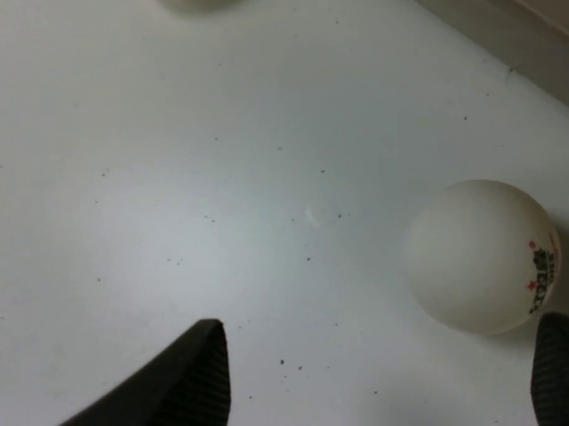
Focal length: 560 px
Does the table tennis ball surpass 9 cm in width? True or false?
false
Give me the depth of the table tennis ball. Report lengths in cm.
13.7 cm
